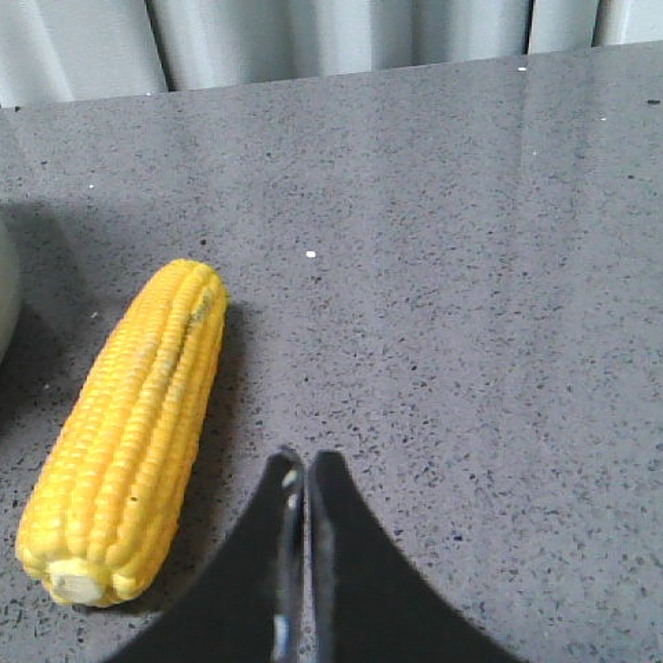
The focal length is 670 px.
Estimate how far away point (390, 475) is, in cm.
25.7
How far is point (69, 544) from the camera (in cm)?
20.3
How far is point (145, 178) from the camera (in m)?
0.461
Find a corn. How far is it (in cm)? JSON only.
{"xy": [98, 521], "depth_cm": 20.5}
